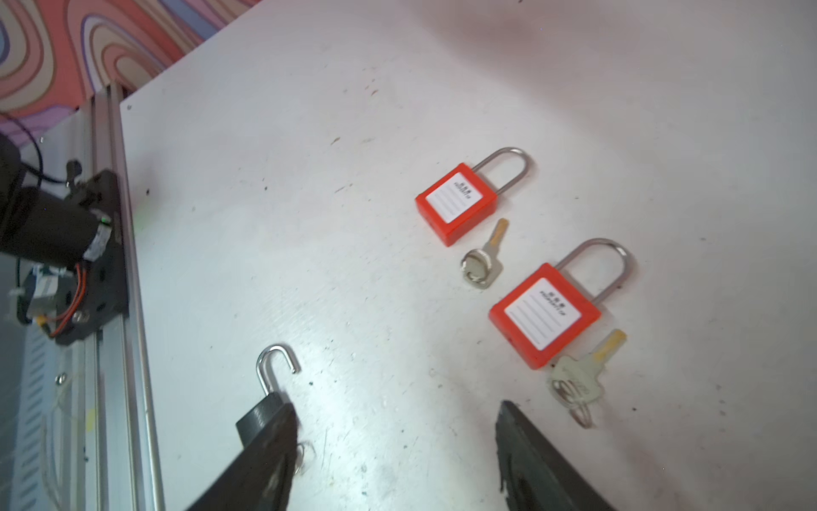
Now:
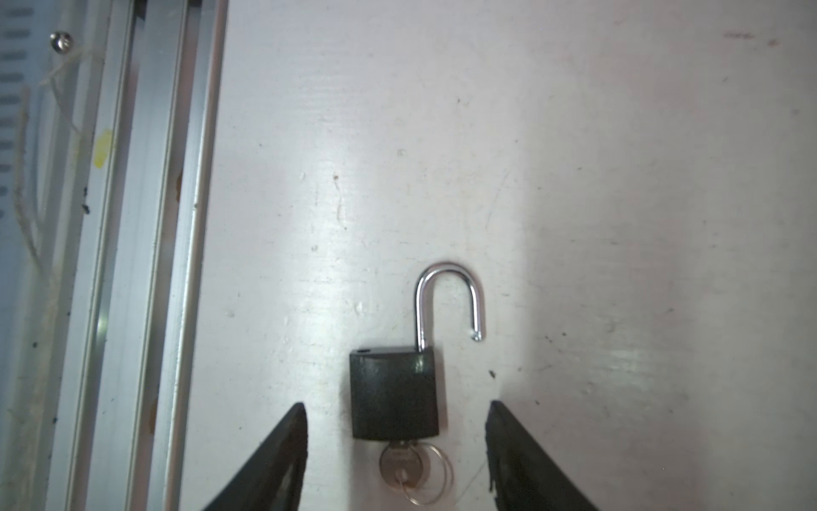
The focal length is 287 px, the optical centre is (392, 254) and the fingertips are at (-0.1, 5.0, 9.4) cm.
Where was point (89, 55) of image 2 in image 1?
[76, 376]
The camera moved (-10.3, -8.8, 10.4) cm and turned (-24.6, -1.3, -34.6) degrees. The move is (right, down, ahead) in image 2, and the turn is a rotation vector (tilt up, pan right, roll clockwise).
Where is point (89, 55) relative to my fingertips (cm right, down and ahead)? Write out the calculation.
Match in image 1: (76, 376)
Lens distortion: small
Corrected for the turn = (76, 376) rotated by (24.6, 1.3, 34.6) degrees = (96, 52)
Disparity in x = 96 - 89 = 7 px, too small to triangulate
Estimated depth ≈ 14.1 cm
Right of the camera ≈ -14.9 cm
Down from the camera ≈ -9.2 cm
Offset = (right, down, depth) - fingertips = (-14.9, -9.2, 14.1) - (-0.1, 5.0, 9.4) = (-14.8, -14.2, 4.7) cm
Is that point where the fingertips would close? no
